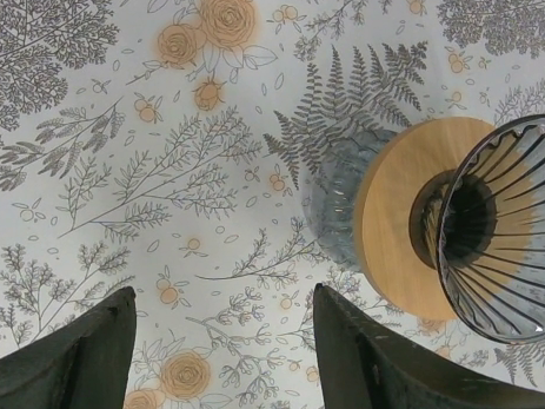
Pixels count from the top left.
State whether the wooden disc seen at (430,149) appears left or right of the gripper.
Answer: right
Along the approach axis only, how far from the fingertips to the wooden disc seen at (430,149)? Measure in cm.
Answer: 12.4
